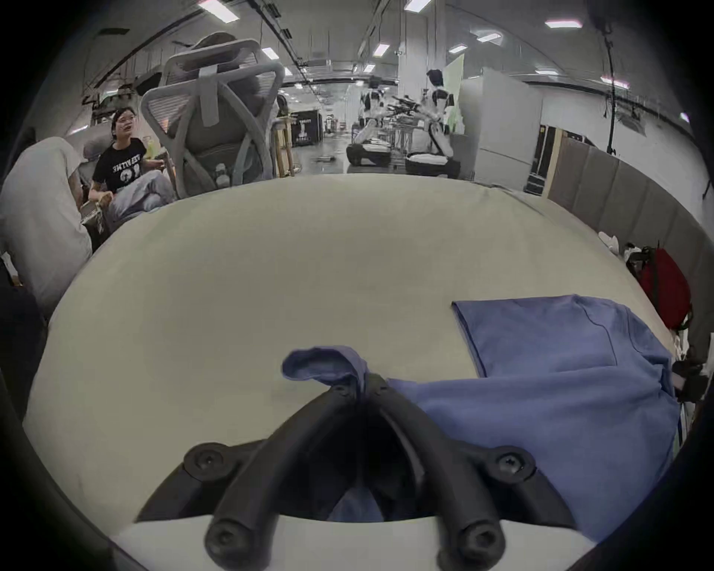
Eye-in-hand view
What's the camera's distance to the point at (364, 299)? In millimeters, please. 220
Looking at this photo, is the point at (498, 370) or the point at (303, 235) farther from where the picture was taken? point at (303, 235)
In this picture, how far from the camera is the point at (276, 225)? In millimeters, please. 356
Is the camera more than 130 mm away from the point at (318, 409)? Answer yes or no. no
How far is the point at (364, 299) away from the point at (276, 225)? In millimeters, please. 240
